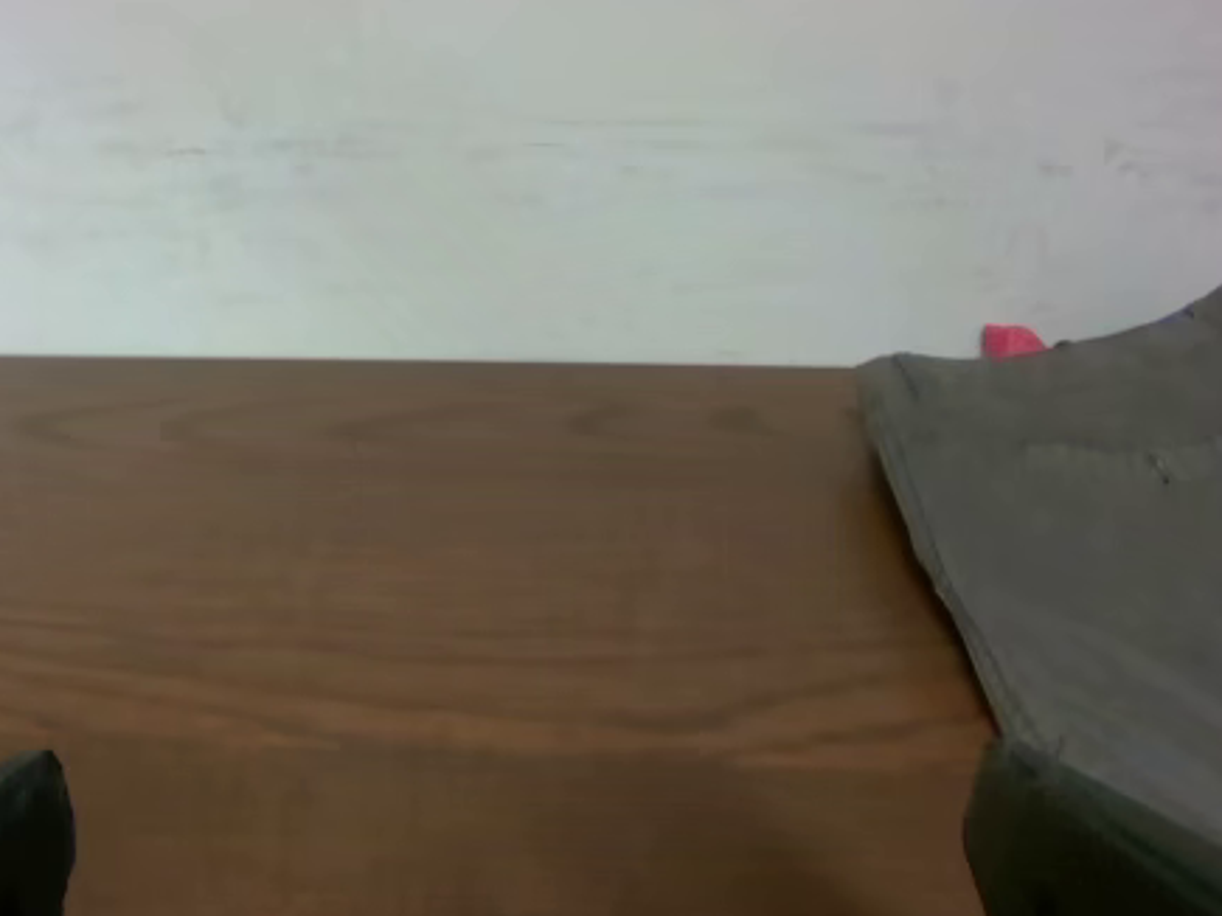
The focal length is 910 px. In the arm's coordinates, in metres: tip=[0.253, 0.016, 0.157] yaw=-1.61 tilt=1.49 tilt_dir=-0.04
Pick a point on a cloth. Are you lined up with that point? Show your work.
Cloth: at (1153, 479)
Going straight down, the gripper lands: below the image
Error right in the image ≈ 0.292 m
Error up in the image ≈ 0.305 m
Image right, in the arm's axes = (cos(yaw), sin(yaw)) = (cos(-1.61), sin(-1.61)) = (-0.039, -0.999)
Image up, in the arm's axes = (-sin(yaw), cos(yaw)) = (0.999, -0.039)
Move = error right * image right + error up * image up = 0.292 * (-0.039, -0.999) + 0.305 * (0.999, -0.039) = (0.293, -0.304) m
Goal = tip + move = (0.253, 0.016) + (0.293, -0.304) = (0.546, -0.288) m
Distance to move = sqrt(0.293^2 + (-0.304)^2) = 0.422 m
Lined up (within 0.02 m)? 0.422 >= 0.02, so no
